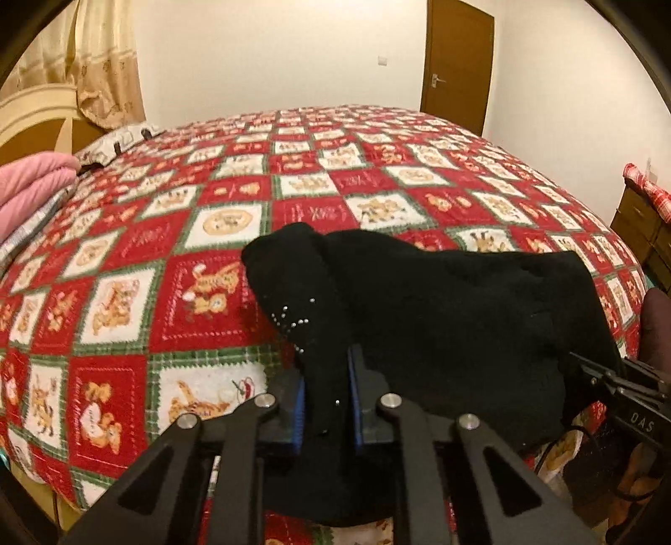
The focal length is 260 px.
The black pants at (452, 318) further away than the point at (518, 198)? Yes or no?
no

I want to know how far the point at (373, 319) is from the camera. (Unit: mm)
127 millimeters

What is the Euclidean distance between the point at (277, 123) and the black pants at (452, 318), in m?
0.844 meters

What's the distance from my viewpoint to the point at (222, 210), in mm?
265 millimeters

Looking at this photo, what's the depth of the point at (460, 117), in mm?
2073 millimeters

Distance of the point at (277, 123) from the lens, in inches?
28.3 inches

